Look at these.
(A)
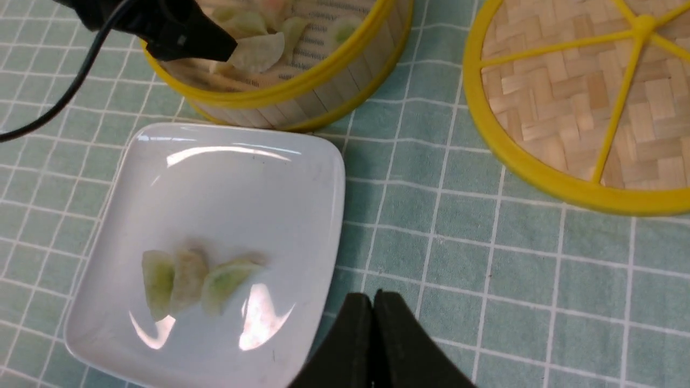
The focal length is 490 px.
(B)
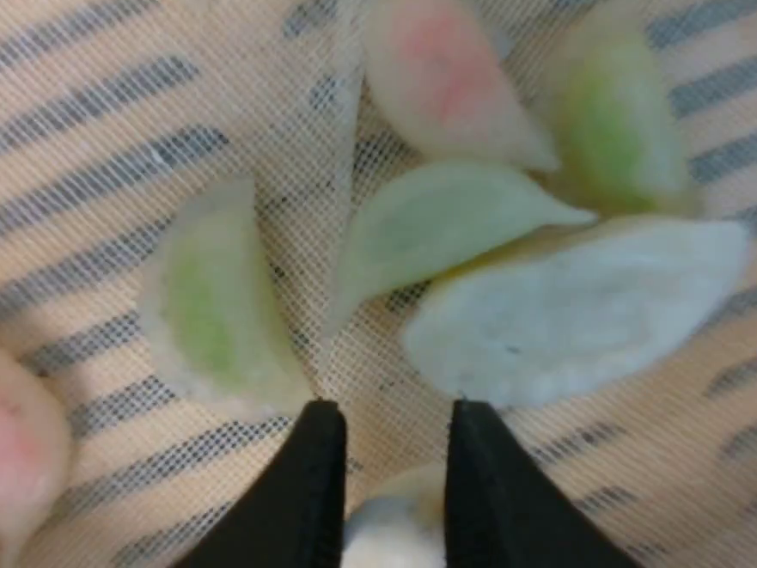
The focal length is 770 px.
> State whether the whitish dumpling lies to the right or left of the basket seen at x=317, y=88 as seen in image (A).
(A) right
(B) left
B
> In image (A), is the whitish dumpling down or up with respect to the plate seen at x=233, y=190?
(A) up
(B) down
B
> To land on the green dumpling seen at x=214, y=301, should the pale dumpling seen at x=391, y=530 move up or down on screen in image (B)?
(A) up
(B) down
A
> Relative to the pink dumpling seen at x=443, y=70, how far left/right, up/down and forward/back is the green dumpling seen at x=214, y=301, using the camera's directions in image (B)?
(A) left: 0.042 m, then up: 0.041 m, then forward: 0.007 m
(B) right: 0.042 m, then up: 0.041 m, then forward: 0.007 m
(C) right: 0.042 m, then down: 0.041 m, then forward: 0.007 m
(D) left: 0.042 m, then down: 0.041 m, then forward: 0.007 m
D
